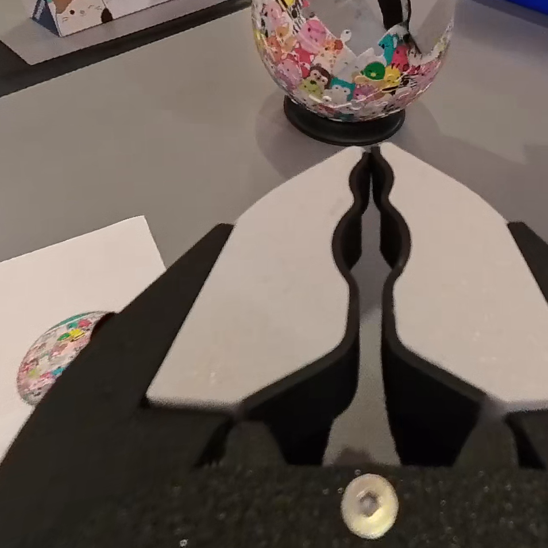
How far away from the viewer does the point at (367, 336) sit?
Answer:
23.4 cm.
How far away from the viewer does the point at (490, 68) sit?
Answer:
35.6 cm.
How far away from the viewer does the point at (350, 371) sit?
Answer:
7.7 cm.
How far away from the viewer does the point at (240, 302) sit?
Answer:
8.3 cm.
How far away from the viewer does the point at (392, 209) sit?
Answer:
9.5 cm.
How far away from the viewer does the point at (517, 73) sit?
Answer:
35.3 cm.
